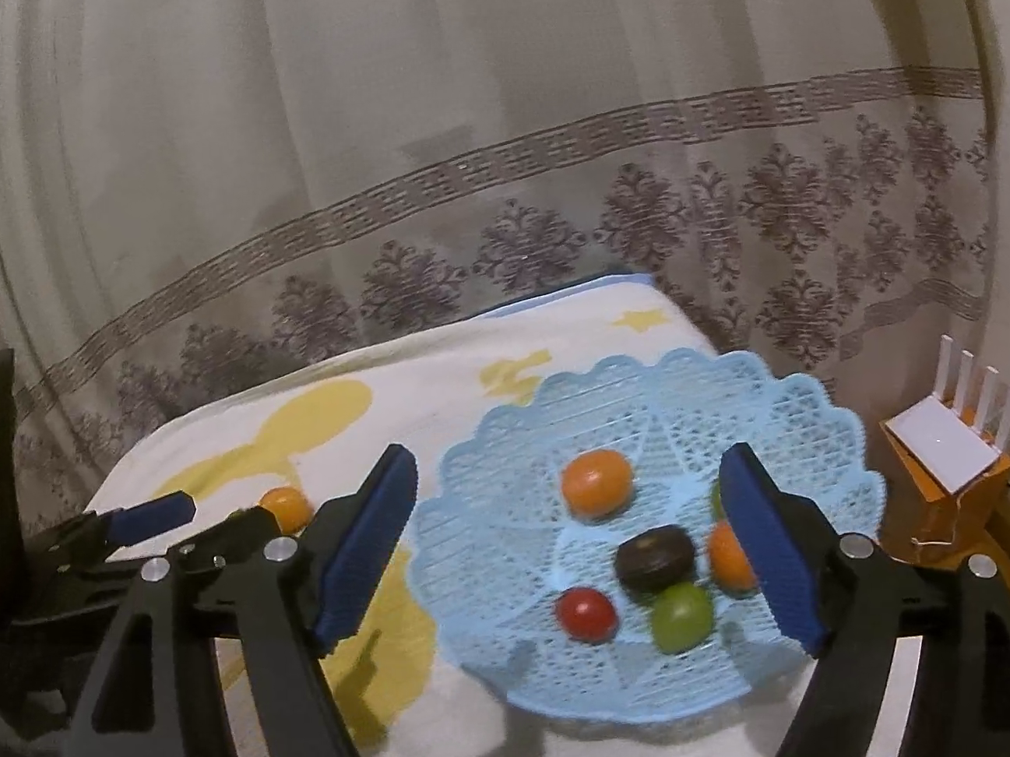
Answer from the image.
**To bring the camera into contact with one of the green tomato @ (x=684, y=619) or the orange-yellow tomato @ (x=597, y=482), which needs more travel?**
the orange-yellow tomato

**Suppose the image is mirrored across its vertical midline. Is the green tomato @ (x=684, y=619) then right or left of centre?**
left

